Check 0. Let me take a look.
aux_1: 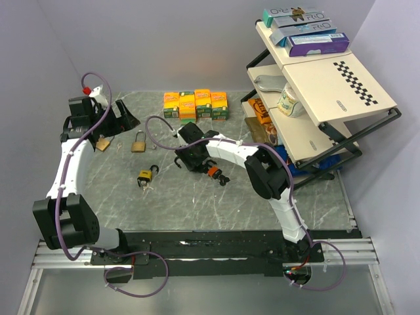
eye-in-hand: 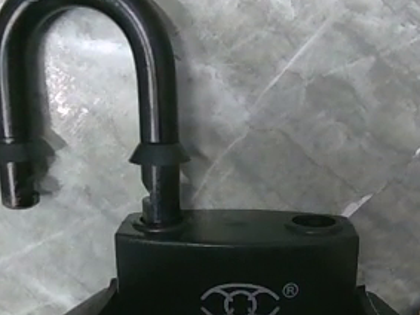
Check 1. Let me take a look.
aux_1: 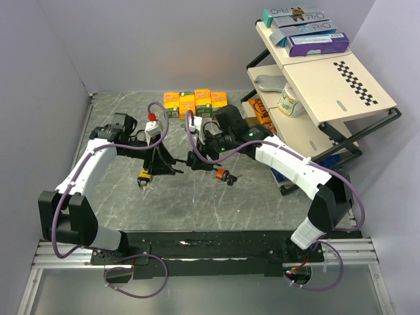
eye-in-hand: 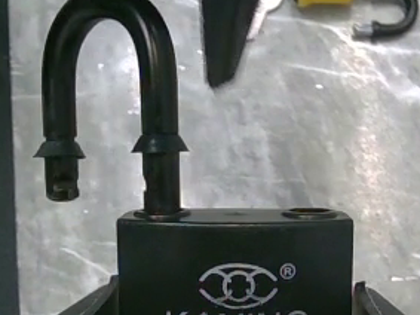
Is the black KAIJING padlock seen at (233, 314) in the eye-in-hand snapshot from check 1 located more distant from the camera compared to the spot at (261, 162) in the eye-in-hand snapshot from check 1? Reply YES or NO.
NO

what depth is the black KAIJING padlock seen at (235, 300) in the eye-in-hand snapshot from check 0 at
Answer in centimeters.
12.0

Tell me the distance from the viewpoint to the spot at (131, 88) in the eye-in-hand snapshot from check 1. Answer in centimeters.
39.6

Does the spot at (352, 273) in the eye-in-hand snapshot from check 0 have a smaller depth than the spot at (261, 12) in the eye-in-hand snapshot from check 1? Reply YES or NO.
YES

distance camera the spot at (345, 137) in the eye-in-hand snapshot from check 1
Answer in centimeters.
36.2

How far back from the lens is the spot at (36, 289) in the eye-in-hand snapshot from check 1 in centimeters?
37.5

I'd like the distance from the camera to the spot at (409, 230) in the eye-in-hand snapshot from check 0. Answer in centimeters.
14.0

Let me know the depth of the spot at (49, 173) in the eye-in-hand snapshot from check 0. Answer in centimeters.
14.4

